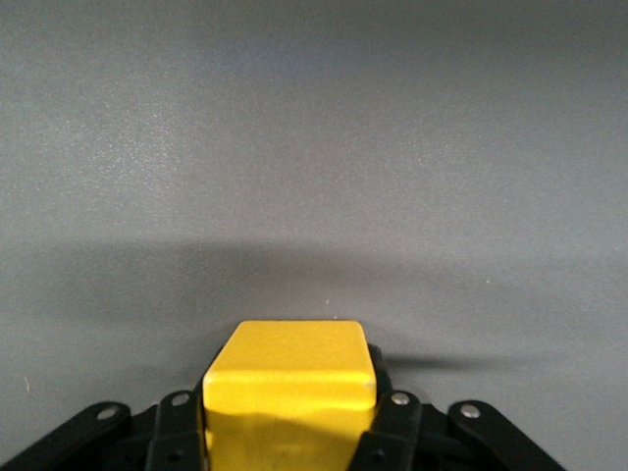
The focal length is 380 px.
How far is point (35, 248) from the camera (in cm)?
15.4
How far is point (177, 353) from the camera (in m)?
0.157
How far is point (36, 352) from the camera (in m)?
0.157
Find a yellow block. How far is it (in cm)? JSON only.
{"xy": [290, 396], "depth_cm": 10.3}
